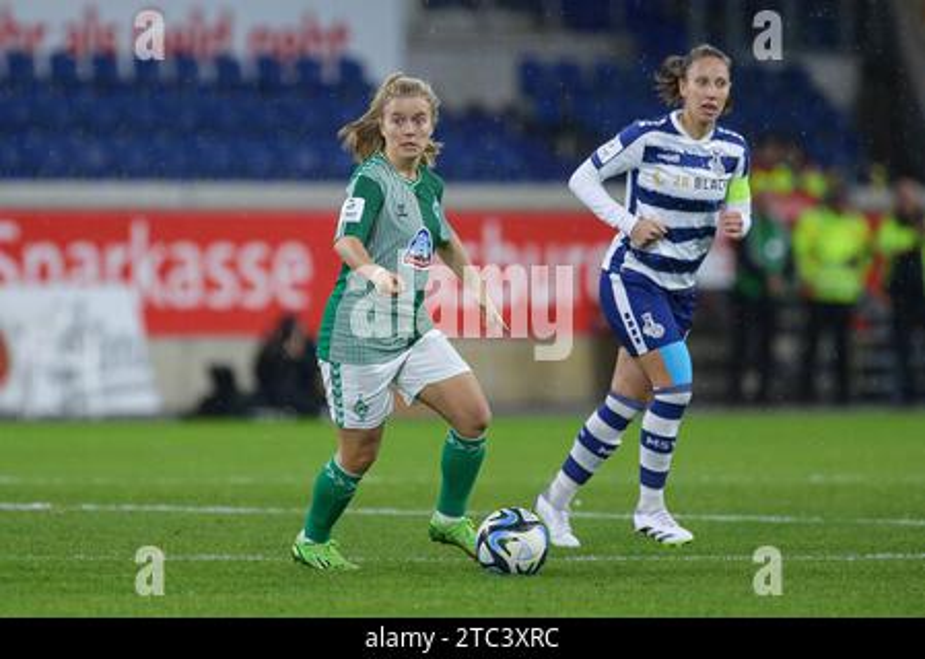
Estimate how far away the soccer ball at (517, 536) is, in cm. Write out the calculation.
Edges: (475, 542), (550, 542)
Real span ≈ 29.5 cm
Span in pixels = 550 - 475 = 75 px
Focal length ≈ 2320 px
Depth = focal length × real span / span in pixels = 2320 × 29.5 / 75 = 912.5 cm
